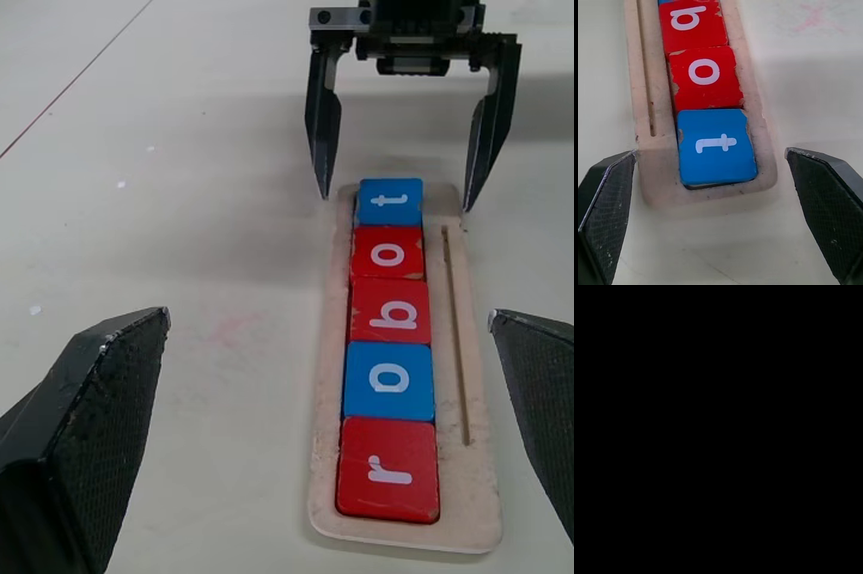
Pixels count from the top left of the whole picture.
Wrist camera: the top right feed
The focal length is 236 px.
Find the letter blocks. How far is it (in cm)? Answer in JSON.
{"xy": [702, 78], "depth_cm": 10.7}
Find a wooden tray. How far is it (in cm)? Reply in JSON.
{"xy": [702, 196], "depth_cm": 10.1}
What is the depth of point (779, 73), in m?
0.116
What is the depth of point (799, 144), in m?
0.105
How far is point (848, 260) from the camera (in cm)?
6.5
